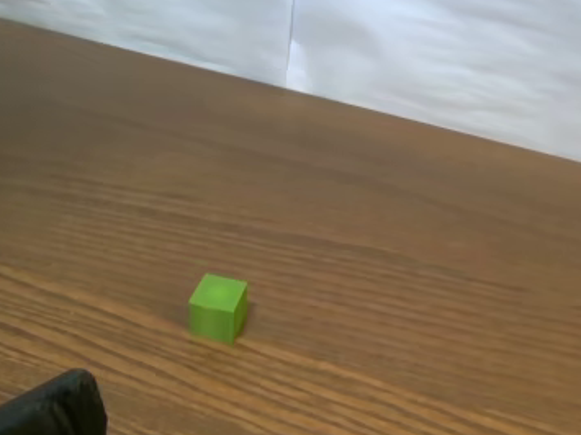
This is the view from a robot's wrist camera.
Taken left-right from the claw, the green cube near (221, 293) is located 8.7 centimetres left.
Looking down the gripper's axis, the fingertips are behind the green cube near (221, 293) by 18.8 centimetres.
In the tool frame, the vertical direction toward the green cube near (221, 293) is down.
